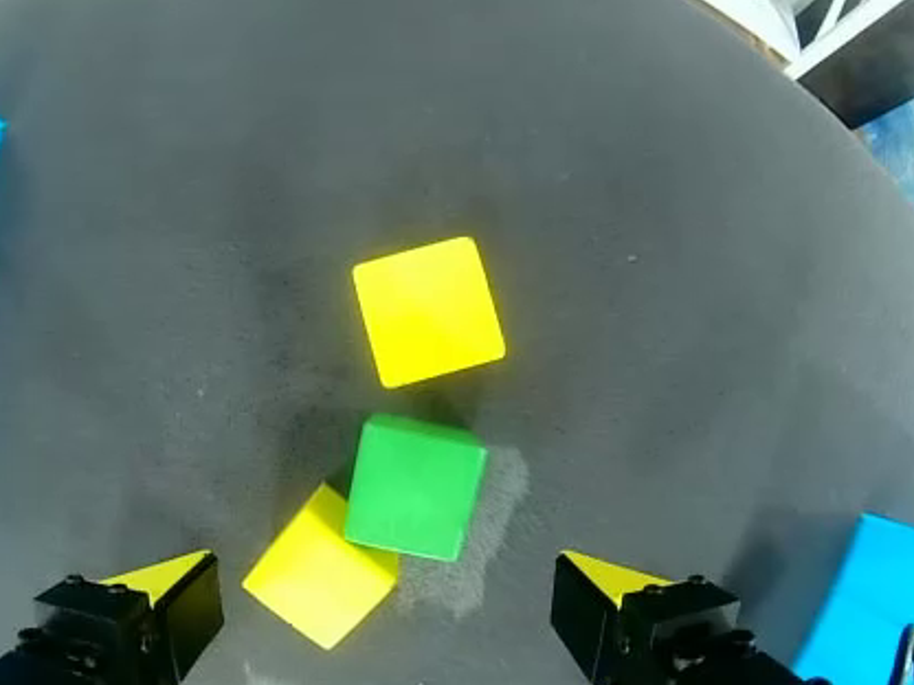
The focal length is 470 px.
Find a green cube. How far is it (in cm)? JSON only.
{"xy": [416, 486], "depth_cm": 10.5}
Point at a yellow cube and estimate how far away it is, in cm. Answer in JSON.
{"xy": [319, 569], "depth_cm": 10.6}
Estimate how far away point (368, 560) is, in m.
0.109
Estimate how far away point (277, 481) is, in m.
0.134
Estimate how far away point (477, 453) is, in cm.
10.5
